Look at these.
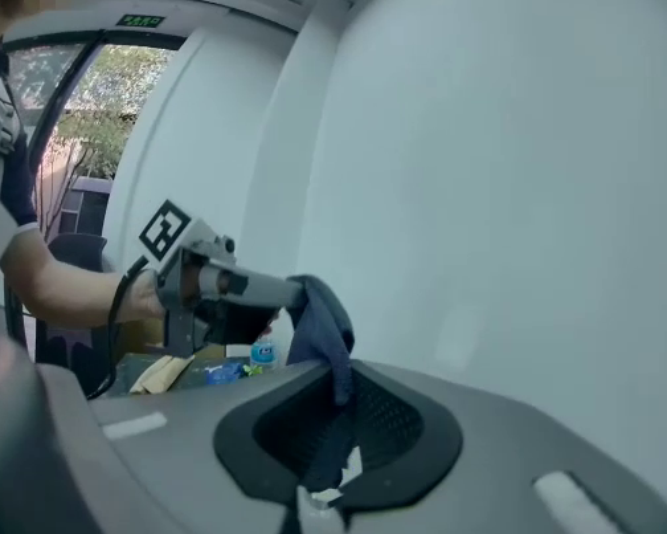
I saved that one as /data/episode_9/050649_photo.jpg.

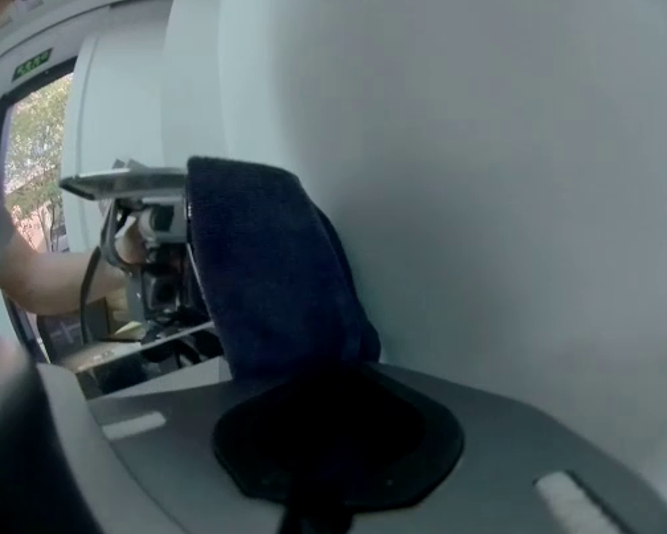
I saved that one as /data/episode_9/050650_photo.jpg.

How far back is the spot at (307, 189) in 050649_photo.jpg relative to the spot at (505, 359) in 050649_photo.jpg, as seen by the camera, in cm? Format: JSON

{"value_cm": 52.2}

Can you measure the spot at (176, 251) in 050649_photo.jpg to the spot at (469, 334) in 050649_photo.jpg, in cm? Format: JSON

{"value_cm": 32.7}

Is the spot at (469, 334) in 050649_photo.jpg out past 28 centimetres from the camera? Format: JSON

{"value": false}

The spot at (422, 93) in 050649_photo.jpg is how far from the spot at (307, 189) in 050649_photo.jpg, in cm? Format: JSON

{"value_cm": 47.7}

